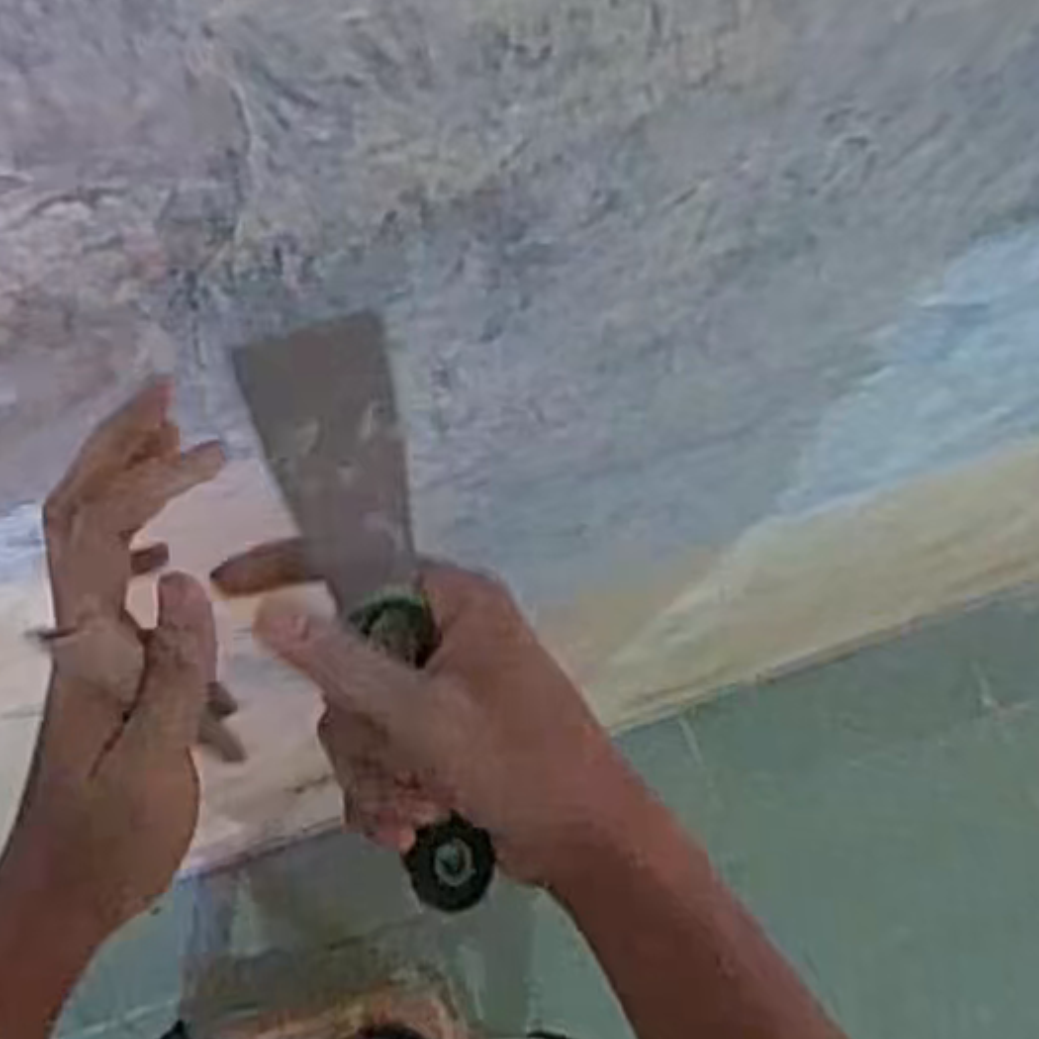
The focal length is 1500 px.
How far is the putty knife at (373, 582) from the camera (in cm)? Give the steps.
Opposite edges: (302, 326), (448, 913)
Real span across the line of sight ≈ 19.8 cm
Span in the image = √((448 - 302)² + (913 - 326)²) = 605 px
Depth = focal length · real span / span in the image = 1500 · 19.8 / 605 = 49.1 cm
